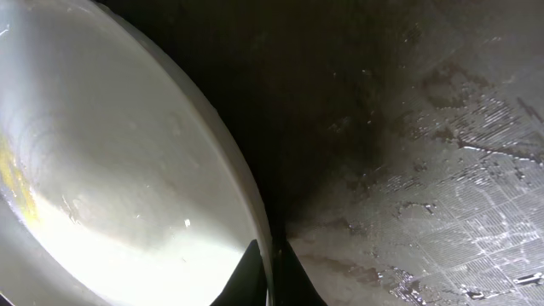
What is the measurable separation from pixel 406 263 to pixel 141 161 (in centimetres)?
9.8

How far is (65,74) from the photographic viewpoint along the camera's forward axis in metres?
0.10

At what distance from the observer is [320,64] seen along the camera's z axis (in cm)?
6.9

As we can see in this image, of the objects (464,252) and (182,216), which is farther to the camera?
(182,216)

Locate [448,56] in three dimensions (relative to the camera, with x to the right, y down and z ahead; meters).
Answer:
(0.038, -0.021, 0.060)

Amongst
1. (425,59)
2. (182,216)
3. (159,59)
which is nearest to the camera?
(425,59)

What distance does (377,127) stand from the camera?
0.07 m

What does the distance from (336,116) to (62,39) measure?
0.10 metres

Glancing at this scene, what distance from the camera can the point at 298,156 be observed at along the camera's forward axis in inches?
3.19

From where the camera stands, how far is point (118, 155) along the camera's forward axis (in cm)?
10.8

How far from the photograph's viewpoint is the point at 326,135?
0.248 feet

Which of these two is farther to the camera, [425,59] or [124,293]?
[124,293]

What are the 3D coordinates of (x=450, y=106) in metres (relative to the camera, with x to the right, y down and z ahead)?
(0.041, -0.011, 0.063)

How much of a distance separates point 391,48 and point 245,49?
0.04 meters

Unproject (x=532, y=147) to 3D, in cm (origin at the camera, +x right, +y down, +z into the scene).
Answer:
(5.8, -0.1, 6.2)

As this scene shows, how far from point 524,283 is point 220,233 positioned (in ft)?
0.30

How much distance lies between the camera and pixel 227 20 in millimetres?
72

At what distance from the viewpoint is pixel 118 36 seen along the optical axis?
0.276ft

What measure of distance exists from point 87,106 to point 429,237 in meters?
0.12

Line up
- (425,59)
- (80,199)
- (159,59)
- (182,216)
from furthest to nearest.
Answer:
(80,199) → (182,216) → (159,59) → (425,59)

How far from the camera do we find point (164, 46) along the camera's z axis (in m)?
0.08

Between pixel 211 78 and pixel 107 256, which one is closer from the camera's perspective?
pixel 211 78

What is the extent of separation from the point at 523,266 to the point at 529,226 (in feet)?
0.04
